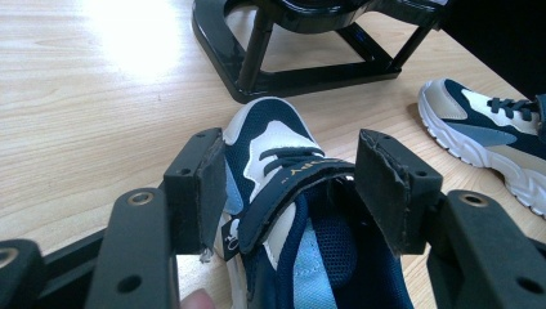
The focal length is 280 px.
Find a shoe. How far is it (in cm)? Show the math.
Position in the image: (488, 130)
Edge pixels: (474, 165), (519, 101)
Span in pixels = √((519 − 474)² + (165 − 101)²) = 78 px
Physical span ≈ 8.5 cm
Distance from the camera = focal length × physical span ÷ span in pixels = 280 × 8.5 ÷ 78 = 30.5 cm
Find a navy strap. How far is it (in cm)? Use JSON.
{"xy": [312, 171], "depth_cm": 13.2}
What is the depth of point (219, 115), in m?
0.260
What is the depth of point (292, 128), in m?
0.213
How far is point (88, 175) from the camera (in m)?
0.192
